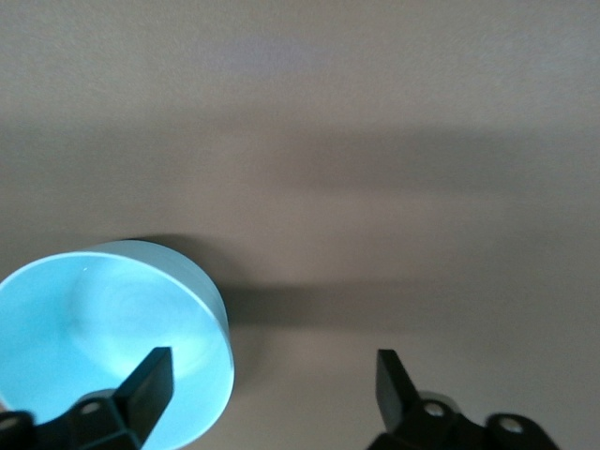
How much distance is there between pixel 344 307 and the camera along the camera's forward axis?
21.5 centimetres

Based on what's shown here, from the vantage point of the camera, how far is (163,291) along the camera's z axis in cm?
21.0

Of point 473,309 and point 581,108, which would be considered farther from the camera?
point 473,309

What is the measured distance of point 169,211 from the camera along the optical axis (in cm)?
19.5

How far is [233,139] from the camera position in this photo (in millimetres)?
184

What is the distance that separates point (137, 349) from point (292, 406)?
0.348ft

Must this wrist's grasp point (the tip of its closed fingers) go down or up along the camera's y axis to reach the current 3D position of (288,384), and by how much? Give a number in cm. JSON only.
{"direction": "down", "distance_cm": 4.2}

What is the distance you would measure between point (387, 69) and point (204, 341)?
0.179 m

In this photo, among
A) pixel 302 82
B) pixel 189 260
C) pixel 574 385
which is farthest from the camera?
pixel 574 385

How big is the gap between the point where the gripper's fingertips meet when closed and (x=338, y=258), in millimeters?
67

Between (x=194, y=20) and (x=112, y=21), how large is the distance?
0.126ft

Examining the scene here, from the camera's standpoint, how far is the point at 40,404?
19.3cm

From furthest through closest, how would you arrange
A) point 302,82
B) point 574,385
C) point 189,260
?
point 574,385
point 189,260
point 302,82

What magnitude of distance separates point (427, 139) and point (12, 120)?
210 mm

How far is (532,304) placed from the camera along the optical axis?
0.711ft

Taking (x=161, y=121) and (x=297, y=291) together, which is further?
(x=297, y=291)

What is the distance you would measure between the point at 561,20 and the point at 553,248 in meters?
0.118

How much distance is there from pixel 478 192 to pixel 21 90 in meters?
0.238

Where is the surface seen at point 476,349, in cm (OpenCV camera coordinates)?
(10.9, 7.7, 22.6)

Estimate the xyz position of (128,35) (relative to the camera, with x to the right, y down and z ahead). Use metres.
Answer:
(-0.081, -0.090, 0.169)

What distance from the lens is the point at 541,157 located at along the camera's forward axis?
0.189 m

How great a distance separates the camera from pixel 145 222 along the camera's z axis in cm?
19.7

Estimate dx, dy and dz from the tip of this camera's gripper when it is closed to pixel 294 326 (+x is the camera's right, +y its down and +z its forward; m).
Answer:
(0.006, 0.001, 0.055)

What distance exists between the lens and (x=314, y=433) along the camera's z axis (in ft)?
0.805

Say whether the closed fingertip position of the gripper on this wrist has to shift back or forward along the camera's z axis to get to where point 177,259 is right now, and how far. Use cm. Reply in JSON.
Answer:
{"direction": "forward", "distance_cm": 2.7}

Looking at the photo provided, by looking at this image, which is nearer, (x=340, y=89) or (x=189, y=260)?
(x=340, y=89)

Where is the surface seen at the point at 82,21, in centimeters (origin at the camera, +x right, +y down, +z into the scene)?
(-10.2, -9.5, 16.7)
